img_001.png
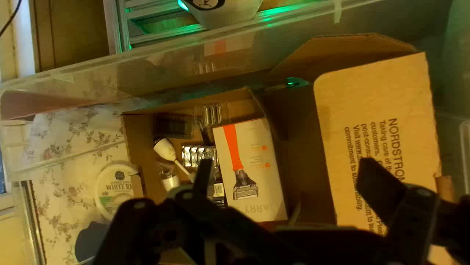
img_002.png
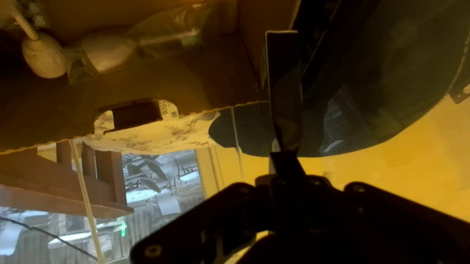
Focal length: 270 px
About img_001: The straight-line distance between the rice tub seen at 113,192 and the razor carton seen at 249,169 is 33cm.
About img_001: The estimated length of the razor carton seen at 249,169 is 19cm.
